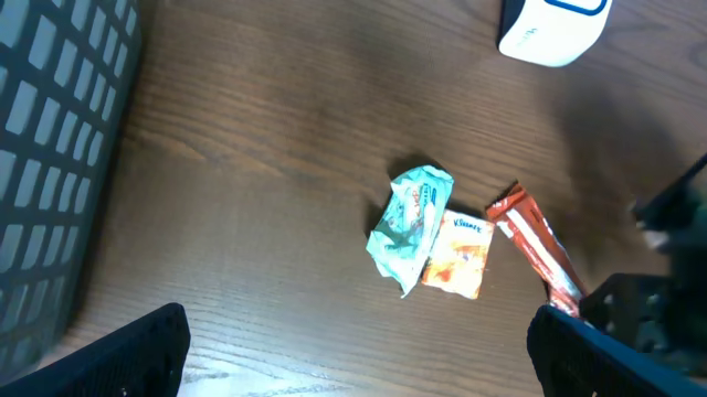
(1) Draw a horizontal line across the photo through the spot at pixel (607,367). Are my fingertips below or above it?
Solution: The fingertips appear above the spot at pixel (607,367) in the photo.
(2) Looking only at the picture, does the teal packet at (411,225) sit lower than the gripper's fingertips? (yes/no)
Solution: No.
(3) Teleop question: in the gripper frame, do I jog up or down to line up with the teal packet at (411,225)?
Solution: Shift down.
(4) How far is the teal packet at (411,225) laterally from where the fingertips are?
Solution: Approximately 4.9 cm right.
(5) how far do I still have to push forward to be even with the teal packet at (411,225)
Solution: It's 20.4 cm.
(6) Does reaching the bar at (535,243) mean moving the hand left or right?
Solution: Right, as far as I can tell.
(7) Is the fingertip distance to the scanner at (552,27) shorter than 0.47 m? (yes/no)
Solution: Yes.
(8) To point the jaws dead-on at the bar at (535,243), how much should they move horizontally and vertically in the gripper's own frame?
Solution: It's 18.0 cm right and 12.5 cm down in the gripper's frame.
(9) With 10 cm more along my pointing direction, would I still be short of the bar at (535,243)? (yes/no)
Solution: Yes.
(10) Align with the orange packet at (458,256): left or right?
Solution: Confirmed: right.
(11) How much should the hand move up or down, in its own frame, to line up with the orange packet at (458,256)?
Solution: It's 11.8 cm down in the gripper's frame.
